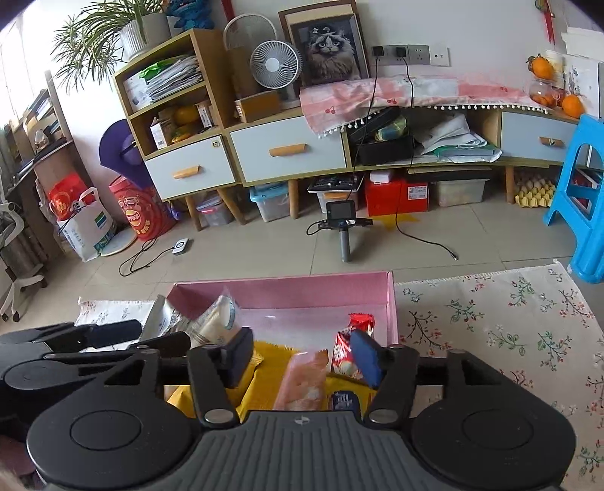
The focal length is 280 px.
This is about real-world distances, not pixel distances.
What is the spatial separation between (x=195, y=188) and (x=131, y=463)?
1.097 m

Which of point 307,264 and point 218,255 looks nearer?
point 307,264

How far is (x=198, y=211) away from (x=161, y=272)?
31.4 centimetres

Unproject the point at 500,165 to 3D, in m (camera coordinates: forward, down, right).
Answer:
(0.753, -0.353, 0.687)

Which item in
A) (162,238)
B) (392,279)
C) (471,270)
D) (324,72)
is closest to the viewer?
(392,279)

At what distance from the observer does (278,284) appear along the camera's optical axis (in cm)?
28.8

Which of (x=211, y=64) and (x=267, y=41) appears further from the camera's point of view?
(x=267, y=41)

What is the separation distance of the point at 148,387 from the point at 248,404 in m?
0.137

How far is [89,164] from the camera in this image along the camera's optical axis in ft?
4.158

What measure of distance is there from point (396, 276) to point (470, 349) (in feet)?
1.828

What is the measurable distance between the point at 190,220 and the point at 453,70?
54.18 inches

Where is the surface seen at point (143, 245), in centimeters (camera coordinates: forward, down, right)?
(125.0, -10.8, -80.8)

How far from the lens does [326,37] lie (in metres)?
0.780

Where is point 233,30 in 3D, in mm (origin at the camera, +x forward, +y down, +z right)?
(761, -904, -269)

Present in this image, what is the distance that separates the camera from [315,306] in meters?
0.298

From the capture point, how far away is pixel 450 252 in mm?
779

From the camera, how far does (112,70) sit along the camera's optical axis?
2.633 feet

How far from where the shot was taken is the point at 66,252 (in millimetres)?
1412

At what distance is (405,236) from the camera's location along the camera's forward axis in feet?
2.888

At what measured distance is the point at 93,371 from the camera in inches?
4.23

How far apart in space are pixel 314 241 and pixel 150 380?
2.976ft

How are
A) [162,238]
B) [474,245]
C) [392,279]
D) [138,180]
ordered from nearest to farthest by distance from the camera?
[392,279] < [474,245] < [138,180] < [162,238]
